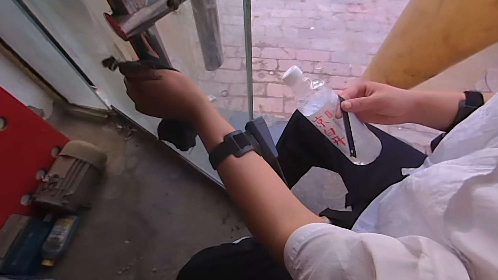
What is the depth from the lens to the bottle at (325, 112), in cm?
43.4
